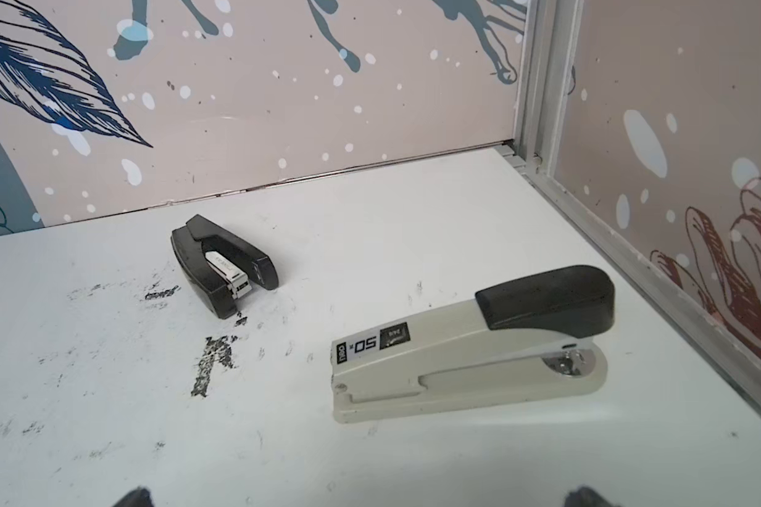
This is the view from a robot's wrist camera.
Question: What would you say the width of the pale stapler seen at <501, 348> is, in m? No need to be exact. Just the number.
Answer: 0.06

Question: Checking: how far is the pale stapler seen at <501, 348> from my camera right now, in m? No need to be exact. Just the number.
Answer: 0.21

Question: wondering how long the pale stapler seen at <501, 348> is
[m] No need to be exact. Just the number.
Answer: 0.14

